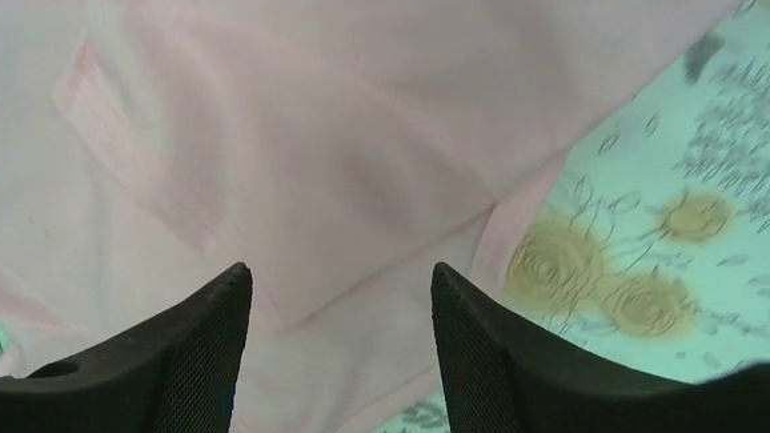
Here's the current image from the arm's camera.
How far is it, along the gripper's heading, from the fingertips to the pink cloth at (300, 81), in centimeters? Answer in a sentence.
Along the gripper's pointing direction, the pink cloth at (300, 81) lies ahead of the fingertips by 9.4 centimeters.

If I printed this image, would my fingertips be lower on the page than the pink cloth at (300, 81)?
Yes.

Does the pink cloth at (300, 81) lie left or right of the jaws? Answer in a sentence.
For alignment with the pink cloth at (300, 81), the direction of travel is left.

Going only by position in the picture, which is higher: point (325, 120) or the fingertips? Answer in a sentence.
In the picture, point (325, 120) appears higher than the fingertips.

